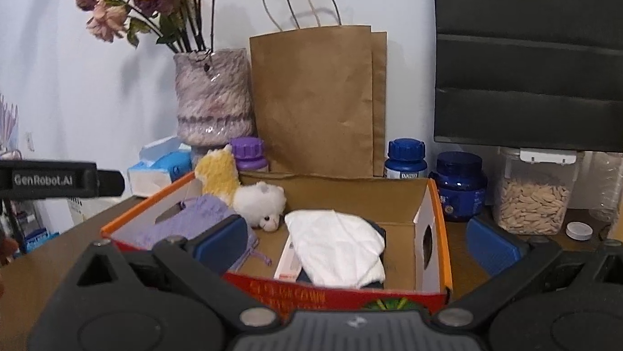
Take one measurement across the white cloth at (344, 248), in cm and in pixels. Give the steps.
Actual span ≈ 7.6 cm
Endpoints: (294, 248), (384, 248)
Span in pixels = 384 − 294 = 90 px
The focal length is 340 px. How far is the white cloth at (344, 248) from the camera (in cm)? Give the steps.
Depth = focal length × actual span ÷ span in pixels = 340 × 7.6 ÷ 90 = 28.7 cm
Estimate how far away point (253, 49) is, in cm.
50.0
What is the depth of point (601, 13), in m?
0.296
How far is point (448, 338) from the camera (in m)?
0.049
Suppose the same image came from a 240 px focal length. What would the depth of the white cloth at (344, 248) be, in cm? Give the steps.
Depth = focal length × actual span ÷ span in pixels = 240 × 7.6 ÷ 90 = 20.3 cm
